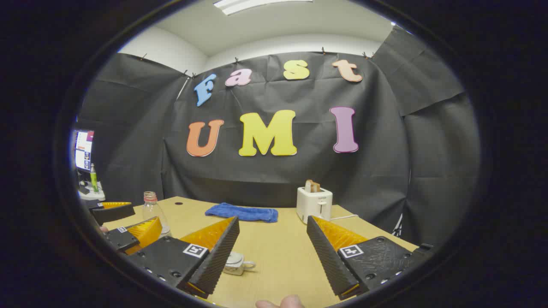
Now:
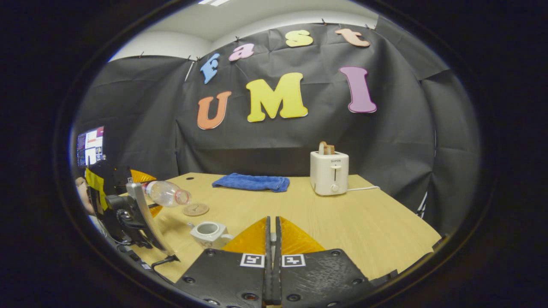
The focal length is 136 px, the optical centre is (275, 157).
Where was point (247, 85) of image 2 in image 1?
[241, 117]
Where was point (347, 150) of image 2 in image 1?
[330, 184]
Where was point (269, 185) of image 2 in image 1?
[261, 217]
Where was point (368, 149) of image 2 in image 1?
[348, 183]
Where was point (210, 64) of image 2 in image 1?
[205, 85]
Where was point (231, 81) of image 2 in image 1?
[225, 109]
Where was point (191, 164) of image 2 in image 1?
[177, 187]
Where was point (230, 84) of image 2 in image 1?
[223, 111]
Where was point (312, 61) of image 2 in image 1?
[306, 98]
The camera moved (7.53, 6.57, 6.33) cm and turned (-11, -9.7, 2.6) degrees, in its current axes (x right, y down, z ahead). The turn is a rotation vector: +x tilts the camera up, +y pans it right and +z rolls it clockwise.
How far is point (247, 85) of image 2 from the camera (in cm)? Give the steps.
Match in image 1: (241, 117)
Lens distortion: too large to triangulate
Estimated depth ~ 78.3 cm
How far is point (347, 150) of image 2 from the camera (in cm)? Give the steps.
Match in image 1: (330, 184)
Lens distortion: too large to triangulate
Estimated depth ~ 61.0 cm
